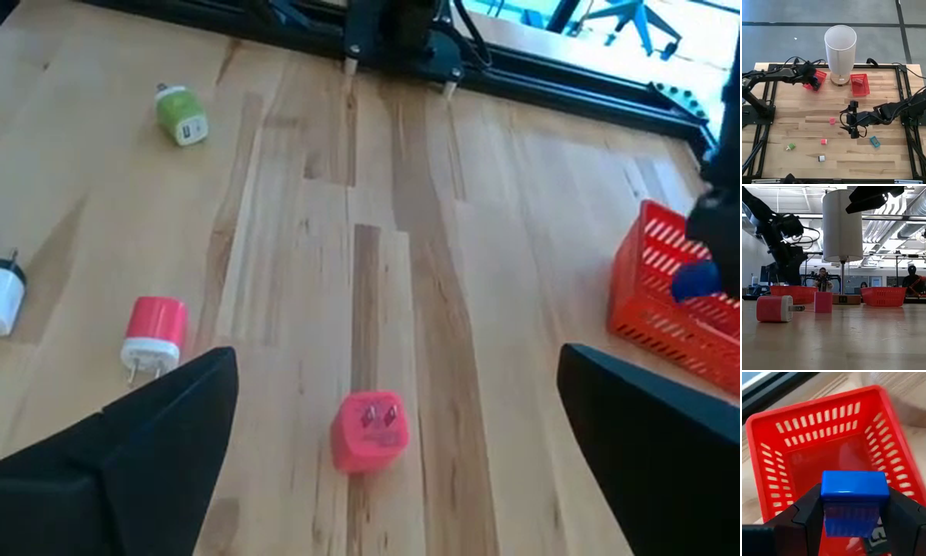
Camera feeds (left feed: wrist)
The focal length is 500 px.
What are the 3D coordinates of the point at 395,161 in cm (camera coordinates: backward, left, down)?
(-44.9, -2.3, -10.4)

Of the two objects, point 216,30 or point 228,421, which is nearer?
point 228,421

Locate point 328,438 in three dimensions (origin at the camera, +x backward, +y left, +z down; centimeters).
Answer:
(-29.1, 2.5, 9.3)

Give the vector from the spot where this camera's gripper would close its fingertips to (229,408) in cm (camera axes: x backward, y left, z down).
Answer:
(1.0, 3.7, 0.7)

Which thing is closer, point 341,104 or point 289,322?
point 289,322

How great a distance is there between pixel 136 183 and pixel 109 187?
1.8 centimetres

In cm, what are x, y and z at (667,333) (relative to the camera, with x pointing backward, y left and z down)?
(-36.9, -21.8, 4.1)

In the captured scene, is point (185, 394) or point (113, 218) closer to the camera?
point (185, 394)

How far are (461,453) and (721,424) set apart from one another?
253 mm

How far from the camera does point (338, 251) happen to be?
37.3 cm

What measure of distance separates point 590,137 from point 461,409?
0.381 metres

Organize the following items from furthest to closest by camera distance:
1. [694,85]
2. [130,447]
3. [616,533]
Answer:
1. [694,85]
2. [616,533]
3. [130,447]

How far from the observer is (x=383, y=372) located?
0.325 meters

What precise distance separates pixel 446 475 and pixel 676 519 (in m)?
0.236

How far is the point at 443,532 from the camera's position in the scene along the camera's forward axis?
0.912 feet

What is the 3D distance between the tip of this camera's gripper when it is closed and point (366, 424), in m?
0.163

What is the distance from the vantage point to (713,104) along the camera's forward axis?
2.077 feet

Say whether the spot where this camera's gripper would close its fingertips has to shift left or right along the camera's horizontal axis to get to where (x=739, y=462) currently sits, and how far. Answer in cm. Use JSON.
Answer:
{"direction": "right", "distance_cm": 3.8}

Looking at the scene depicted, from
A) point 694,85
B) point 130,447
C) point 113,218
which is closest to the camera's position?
point 130,447

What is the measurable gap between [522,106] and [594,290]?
0.798ft

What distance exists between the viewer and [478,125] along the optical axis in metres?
0.513

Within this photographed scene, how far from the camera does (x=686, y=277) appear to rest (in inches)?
15.28

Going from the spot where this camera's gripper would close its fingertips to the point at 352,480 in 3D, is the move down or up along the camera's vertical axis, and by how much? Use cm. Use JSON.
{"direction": "down", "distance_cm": 9.6}

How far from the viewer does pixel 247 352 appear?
0.310m

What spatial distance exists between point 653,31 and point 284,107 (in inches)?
111.68

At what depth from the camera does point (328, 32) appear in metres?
0.509

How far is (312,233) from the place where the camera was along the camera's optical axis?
37.7 cm
